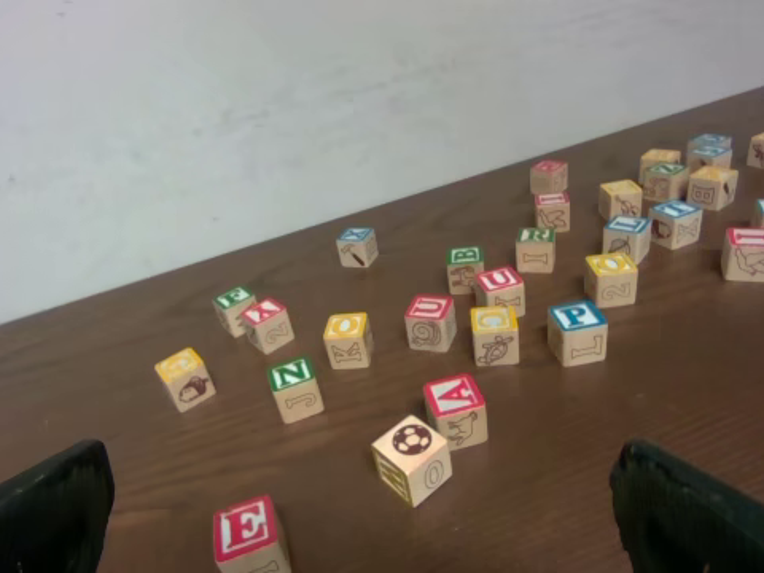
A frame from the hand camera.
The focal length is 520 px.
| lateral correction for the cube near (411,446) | Right |
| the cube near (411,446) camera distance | 0.28 metres |
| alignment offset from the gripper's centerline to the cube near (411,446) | 0.03 metres right, 0.13 metres down |
